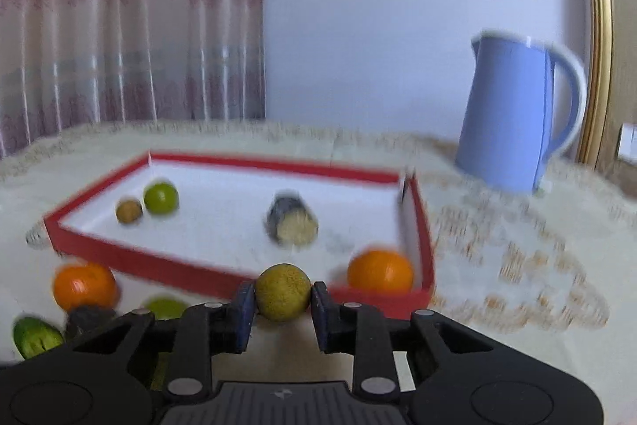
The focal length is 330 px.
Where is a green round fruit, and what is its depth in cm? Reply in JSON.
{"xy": [161, 201], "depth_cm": 30.0}
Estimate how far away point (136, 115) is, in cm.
101.2
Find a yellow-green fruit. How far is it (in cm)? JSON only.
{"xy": [283, 286], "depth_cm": 13.2}
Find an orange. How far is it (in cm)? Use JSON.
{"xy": [78, 284], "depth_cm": 17.7}
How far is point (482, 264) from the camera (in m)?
0.254
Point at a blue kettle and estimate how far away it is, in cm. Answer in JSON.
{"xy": [506, 143], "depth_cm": 39.0}
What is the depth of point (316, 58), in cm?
116.7
